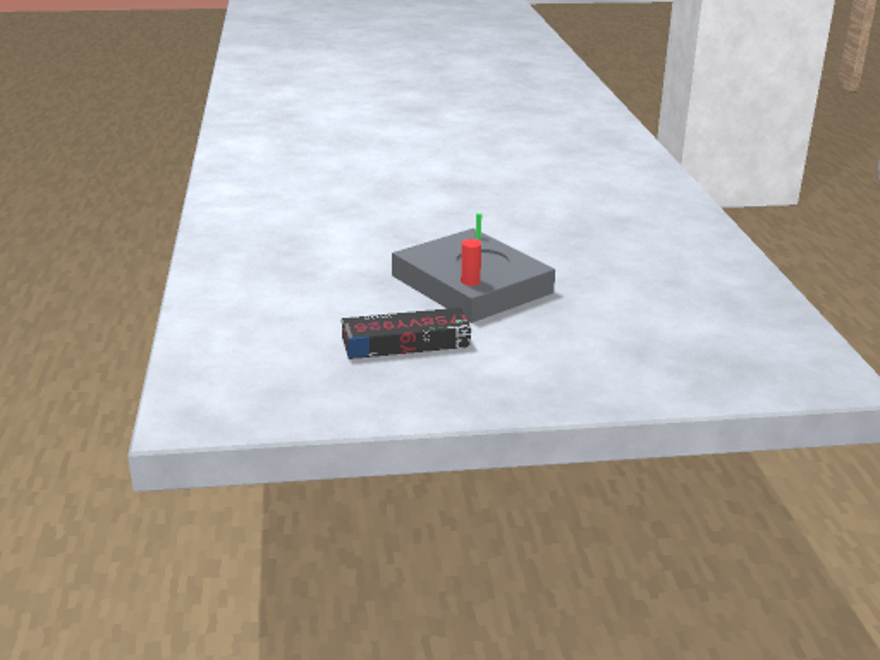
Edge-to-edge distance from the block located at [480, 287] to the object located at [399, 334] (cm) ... 1
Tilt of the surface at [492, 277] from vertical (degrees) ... 86
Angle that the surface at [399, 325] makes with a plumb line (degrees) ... 88
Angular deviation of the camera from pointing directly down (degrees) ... 61
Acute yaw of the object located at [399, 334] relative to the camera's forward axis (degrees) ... 77
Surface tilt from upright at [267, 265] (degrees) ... 90
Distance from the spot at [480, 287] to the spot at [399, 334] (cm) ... 9
